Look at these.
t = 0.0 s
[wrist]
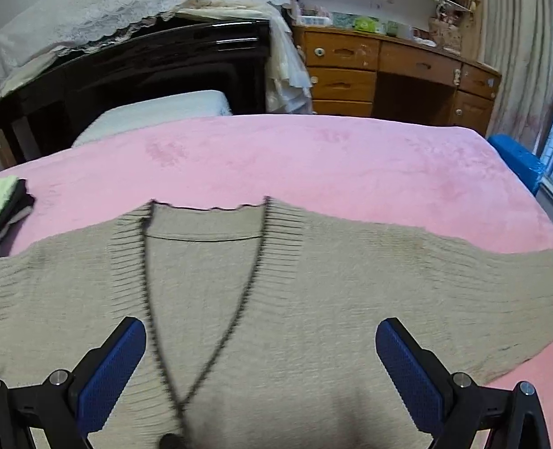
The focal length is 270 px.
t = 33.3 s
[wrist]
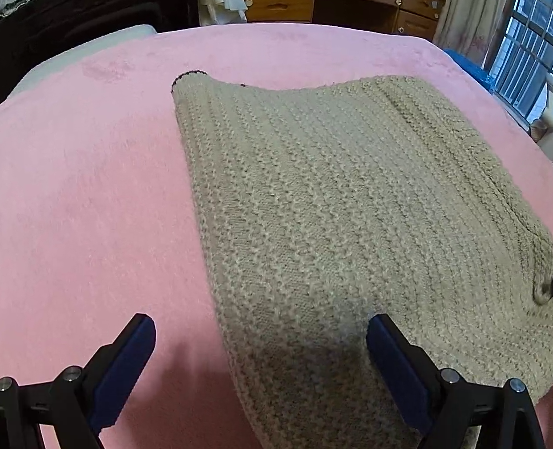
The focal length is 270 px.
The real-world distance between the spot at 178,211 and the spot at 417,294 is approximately 16.2 centimeters.
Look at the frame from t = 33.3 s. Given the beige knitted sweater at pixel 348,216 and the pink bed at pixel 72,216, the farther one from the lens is the pink bed.
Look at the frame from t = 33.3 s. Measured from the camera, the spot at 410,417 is 6.0 centimeters away.
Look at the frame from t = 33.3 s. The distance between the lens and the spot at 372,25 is 119.3 centimeters.
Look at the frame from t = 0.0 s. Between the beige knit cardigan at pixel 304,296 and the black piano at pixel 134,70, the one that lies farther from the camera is the black piano.
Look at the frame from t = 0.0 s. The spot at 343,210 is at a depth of 35.4 centimeters.
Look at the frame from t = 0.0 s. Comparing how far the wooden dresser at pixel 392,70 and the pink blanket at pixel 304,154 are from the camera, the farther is the wooden dresser.
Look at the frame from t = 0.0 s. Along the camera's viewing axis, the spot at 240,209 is 35.2 centimeters out.
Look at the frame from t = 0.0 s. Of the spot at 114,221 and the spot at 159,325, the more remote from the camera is the spot at 114,221.
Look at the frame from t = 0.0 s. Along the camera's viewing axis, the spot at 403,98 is 126.2 centimeters out.
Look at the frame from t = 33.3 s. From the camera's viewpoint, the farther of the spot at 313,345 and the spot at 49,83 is the spot at 49,83.
